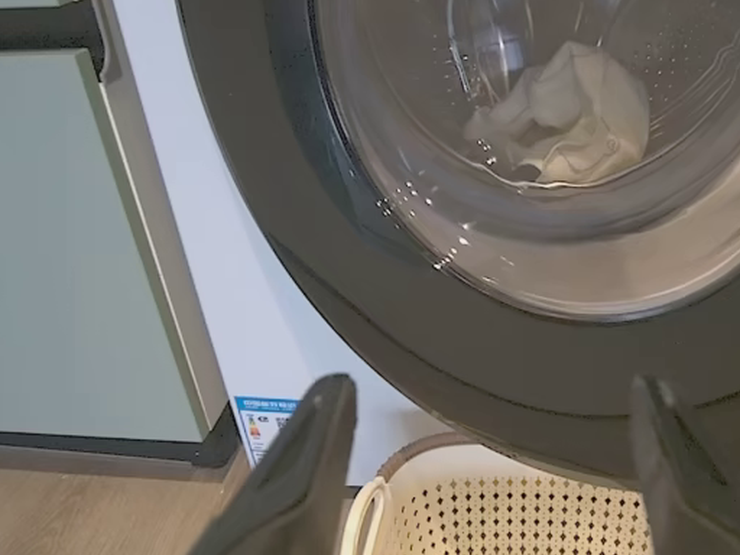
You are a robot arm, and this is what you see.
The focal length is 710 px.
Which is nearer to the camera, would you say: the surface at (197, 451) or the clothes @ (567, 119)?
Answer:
The clothes @ (567, 119).
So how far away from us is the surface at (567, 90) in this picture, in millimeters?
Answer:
Roughly 480 millimeters.
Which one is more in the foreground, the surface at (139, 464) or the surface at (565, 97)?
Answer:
The surface at (565, 97).
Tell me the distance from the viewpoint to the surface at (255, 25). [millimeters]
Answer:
Roughly 484 millimeters.
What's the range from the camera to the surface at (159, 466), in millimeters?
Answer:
Roughly 876 millimeters.
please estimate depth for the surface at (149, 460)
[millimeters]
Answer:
Roughly 889 millimeters.
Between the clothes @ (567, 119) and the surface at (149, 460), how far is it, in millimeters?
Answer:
Roughly 649 millimeters.
